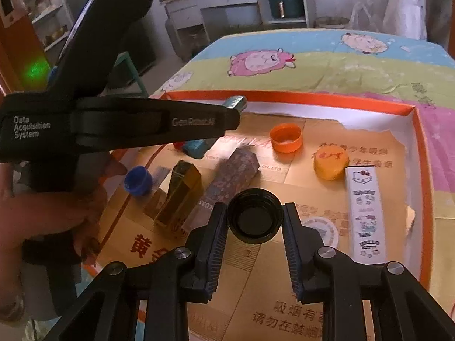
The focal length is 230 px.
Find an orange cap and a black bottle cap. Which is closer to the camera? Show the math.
Orange cap: at (286, 136), depth: about 21.5 cm
Black bottle cap: at (255, 213), depth: about 11.9 cm
Depths: 11.9 < 21.5
Answer: black bottle cap
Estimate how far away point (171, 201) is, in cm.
17.8
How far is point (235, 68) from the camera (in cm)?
36.5
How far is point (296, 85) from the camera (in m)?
0.287
